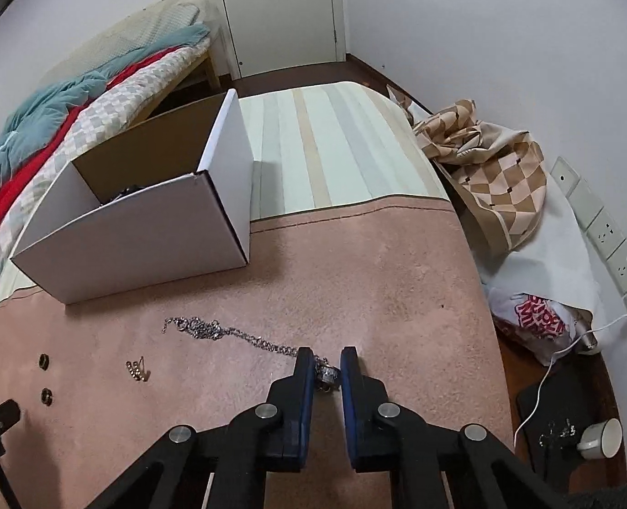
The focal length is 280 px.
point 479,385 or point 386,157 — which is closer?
point 479,385

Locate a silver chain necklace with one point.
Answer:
(233, 333)

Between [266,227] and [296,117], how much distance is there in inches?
6.64

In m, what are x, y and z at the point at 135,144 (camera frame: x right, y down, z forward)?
(-0.158, -0.102, 0.201)

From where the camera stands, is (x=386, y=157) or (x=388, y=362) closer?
(x=388, y=362)

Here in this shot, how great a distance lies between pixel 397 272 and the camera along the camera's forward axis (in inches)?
6.10

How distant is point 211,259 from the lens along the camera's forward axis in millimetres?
159

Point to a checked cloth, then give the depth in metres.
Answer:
(493, 171), 0.551 metres

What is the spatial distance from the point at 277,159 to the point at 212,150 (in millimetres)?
122

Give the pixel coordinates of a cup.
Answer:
(603, 435)

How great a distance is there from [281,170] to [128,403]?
204mm

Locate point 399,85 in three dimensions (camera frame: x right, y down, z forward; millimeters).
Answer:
(455, -948, 1296)

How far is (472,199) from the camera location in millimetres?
484

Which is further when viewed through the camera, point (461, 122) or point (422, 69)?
point (422, 69)

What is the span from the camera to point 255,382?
12.5 centimetres

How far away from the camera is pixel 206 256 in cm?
15.5

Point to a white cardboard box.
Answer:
(146,244)

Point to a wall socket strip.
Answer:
(612, 244)

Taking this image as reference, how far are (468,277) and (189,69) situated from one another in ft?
5.426

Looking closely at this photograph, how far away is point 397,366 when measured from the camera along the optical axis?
0.123 meters

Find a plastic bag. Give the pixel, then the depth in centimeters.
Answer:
(534, 326), 39.0 centimeters

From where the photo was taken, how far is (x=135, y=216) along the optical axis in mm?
122

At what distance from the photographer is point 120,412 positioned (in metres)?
0.116
